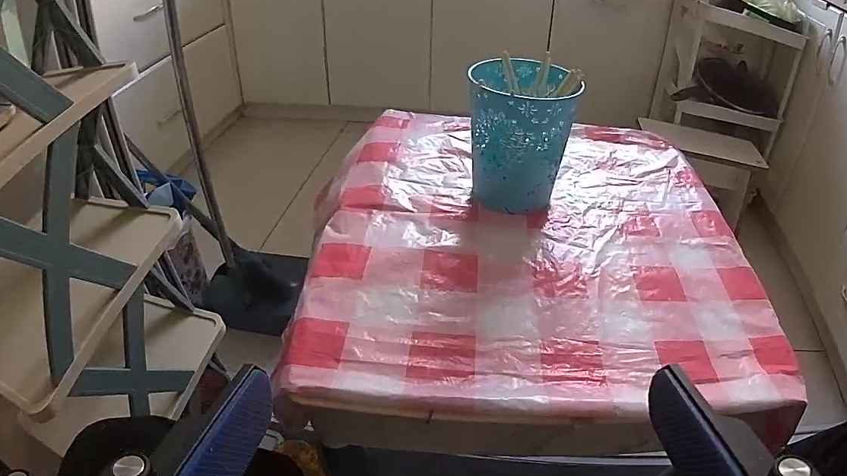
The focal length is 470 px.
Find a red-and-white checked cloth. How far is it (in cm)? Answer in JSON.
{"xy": [537, 306], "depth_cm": 44.9}
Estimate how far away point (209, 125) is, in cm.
144.7
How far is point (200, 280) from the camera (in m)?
0.881
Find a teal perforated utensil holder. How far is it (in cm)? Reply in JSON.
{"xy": [520, 139], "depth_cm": 49.4}
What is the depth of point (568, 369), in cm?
38.9
